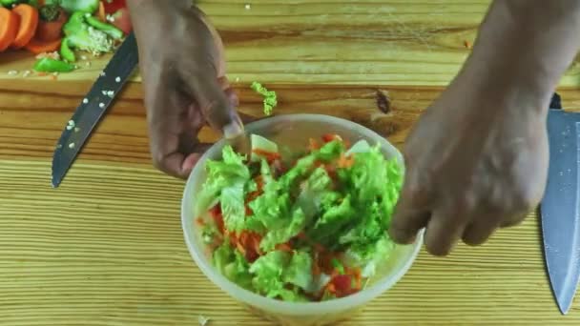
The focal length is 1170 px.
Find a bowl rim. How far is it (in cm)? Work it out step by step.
Position in the image: (286, 304)
Edge pixels: (196, 163), (372, 298)
Apparent size = √((372 − 196)² + (298 − 163)²) = 222 px
Actual size ≈ 17.8 cm
Distance = focal length × actual size ÷ apparent size = 1170 × 17.8 ÷ 222 = 93.8 cm
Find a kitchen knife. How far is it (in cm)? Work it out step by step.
Position in the image: (93, 107)
Edge pixels: (52, 185), (134, 40)
Apparent size = √((134 − 52)² + (185 − 40)²) = 167 px
Actual size ≈ 16.1 cm
Distance = focal length × actual size ÷ apparent size = 1170 × 16.1 ÷ 167 = 112.8 cm
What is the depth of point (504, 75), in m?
0.858
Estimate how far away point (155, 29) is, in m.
1.024
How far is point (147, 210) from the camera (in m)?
1.072
